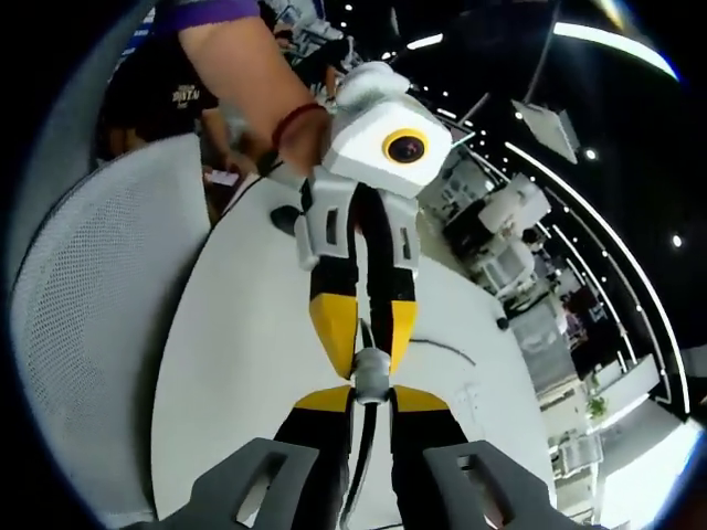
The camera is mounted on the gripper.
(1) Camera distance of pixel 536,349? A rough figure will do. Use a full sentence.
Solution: The estimated depth of pixel 536,349 from the camera is 0.87 m.
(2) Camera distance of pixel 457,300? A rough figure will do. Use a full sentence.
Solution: The estimated depth of pixel 457,300 from the camera is 0.73 m.
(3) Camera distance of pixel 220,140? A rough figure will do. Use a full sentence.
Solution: The estimated depth of pixel 220,140 from the camera is 0.68 m.
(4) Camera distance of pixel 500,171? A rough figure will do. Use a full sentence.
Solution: The estimated depth of pixel 500,171 from the camera is 4.16 m.
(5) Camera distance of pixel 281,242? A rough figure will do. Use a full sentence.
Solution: The estimated depth of pixel 281,242 from the camera is 0.41 m.
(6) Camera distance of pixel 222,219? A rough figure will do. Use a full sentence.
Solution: The estimated depth of pixel 222,219 from the camera is 0.35 m.
